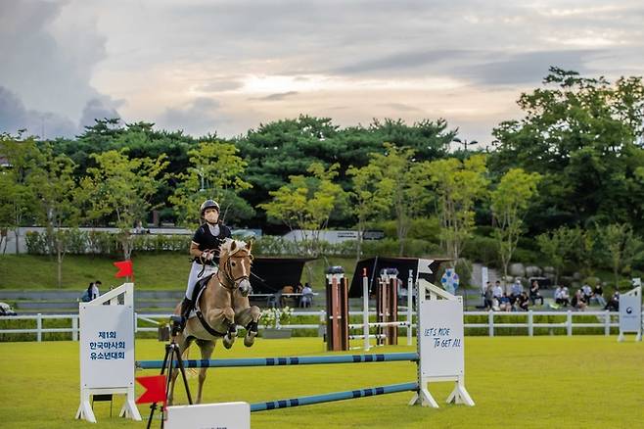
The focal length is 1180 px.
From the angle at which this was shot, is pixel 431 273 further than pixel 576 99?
No

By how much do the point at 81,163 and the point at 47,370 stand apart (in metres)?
46.9

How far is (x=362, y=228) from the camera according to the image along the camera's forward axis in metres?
61.8

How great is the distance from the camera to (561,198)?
67.8 meters

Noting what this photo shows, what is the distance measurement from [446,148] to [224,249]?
59.2 meters

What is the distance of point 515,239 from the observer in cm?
6556

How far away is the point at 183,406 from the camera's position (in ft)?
25.8

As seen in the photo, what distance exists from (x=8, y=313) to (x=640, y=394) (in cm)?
2590

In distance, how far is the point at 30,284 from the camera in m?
51.4

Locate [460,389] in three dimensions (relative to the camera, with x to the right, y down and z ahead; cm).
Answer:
(165, 208, 1412)

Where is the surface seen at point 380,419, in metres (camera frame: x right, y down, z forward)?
(0.63, 2.23, 12.86)

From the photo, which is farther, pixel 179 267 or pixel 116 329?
pixel 179 267

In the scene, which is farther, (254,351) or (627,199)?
(627,199)

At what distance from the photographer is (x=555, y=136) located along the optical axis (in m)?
68.5

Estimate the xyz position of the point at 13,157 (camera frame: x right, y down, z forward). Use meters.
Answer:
(-14.37, -2.67, 55.12)

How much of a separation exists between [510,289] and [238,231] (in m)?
14.0

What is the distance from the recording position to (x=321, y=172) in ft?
206

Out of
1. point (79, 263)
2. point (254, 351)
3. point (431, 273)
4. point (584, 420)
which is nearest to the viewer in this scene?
point (584, 420)

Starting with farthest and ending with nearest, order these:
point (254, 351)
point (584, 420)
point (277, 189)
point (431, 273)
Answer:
point (277, 189)
point (254, 351)
point (431, 273)
point (584, 420)

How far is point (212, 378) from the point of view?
1872 cm

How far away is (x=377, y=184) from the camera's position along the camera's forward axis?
2388 inches

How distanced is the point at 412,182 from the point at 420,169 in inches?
37.3

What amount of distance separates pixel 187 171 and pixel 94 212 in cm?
863
